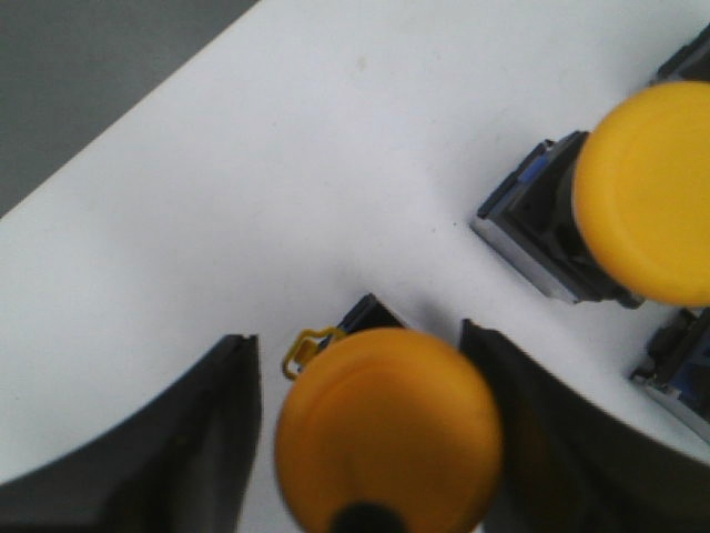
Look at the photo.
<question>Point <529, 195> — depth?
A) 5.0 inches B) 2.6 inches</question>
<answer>A) 5.0 inches</answer>
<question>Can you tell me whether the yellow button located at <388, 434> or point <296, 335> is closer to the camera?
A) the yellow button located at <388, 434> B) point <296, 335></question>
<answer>A) the yellow button located at <388, 434></answer>
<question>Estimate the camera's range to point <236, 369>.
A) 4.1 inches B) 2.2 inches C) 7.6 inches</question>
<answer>A) 4.1 inches</answer>
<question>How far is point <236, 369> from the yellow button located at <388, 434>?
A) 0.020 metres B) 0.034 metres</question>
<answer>B) 0.034 metres</answer>
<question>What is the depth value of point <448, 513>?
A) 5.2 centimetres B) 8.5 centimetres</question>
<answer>B) 8.5 centimetres</answer>
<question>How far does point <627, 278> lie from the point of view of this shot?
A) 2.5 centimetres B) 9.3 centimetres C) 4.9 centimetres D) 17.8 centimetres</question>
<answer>B) 9.3 centimetres</answer>
